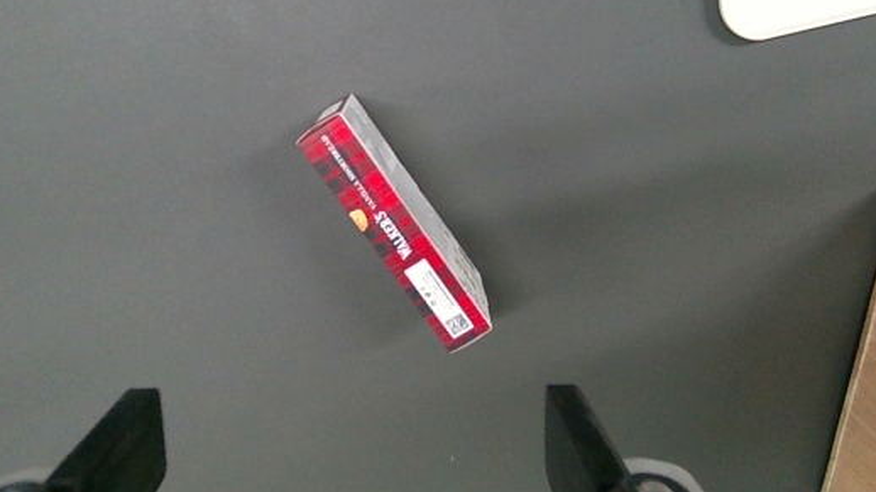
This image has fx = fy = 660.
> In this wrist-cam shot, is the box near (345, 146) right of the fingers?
no
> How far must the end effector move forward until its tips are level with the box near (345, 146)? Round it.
Looks like 33 cm.
